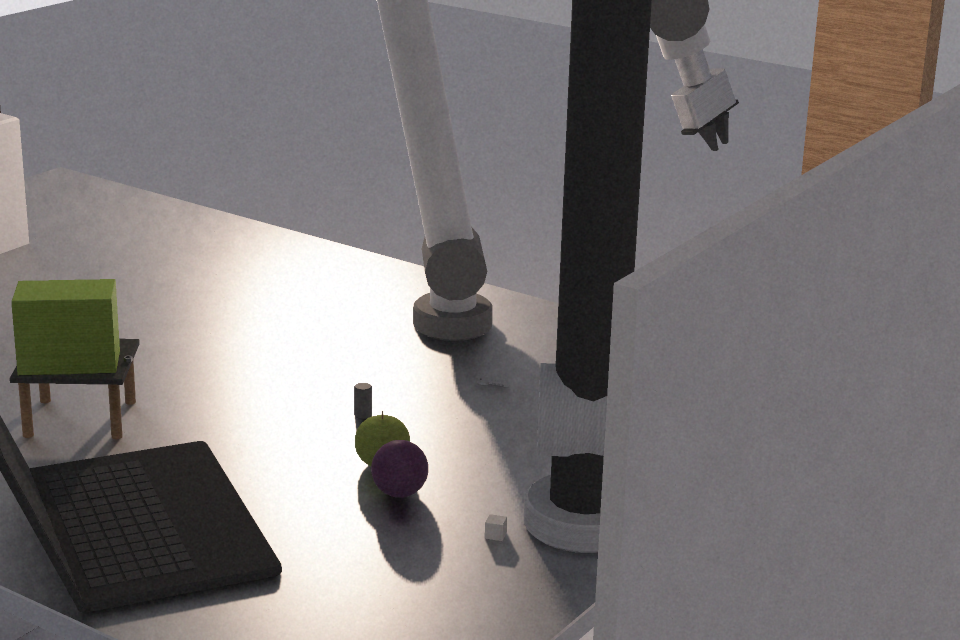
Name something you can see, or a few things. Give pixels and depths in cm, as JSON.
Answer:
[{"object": "box", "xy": [66, 327], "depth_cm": 209.9}, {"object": "laptop", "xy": [139, 523], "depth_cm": 193.7}]

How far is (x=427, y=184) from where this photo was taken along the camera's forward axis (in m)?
2.391

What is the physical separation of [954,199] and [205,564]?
0.875 metres

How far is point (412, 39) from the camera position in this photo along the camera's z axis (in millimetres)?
2306

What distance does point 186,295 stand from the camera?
2590mm

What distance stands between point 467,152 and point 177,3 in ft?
7.816

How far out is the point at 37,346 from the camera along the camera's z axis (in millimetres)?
2104

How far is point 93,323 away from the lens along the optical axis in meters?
2.101

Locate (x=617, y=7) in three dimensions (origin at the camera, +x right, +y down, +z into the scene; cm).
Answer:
(13.5, -30.6, 171.2)

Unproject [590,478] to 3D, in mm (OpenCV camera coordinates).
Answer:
(121, 174, 1918)

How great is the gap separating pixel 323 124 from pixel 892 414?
13.822 feet

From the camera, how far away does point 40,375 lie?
2119mm

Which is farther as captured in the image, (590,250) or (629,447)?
(590,250)

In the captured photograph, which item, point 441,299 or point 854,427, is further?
point 441,299

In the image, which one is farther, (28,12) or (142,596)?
(28,12)

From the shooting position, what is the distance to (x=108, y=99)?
6.056 m

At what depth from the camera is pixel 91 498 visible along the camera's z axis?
1.987m

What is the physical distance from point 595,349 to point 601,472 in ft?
0.491
